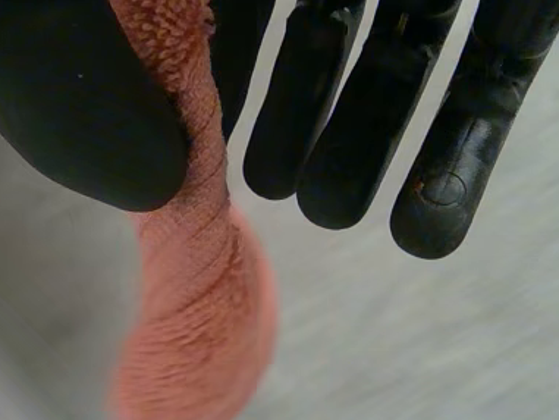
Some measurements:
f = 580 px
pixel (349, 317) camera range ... 21.8 inches
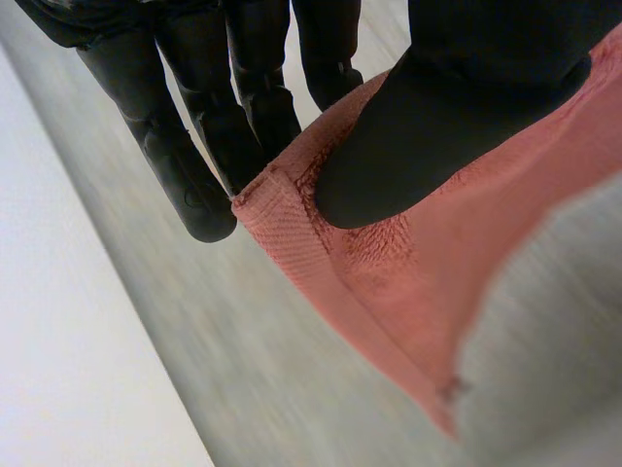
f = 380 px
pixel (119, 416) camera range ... 18.7 inches
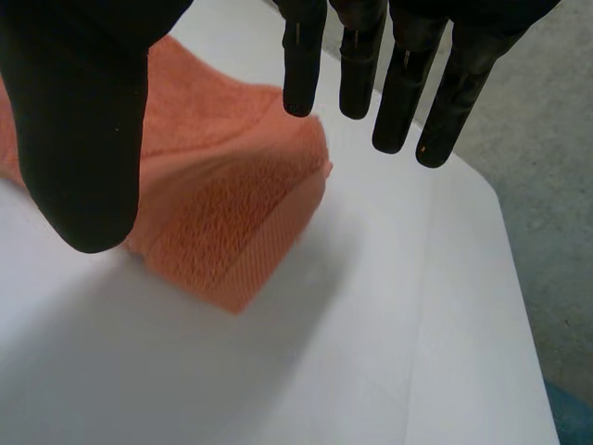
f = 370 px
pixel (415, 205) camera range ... 14.4 inches
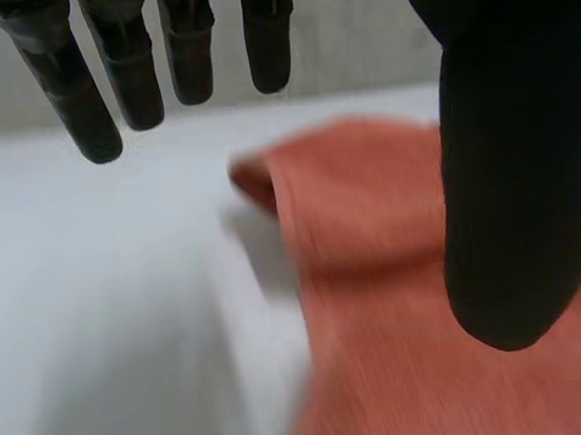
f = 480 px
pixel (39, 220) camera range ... 16.5 inches
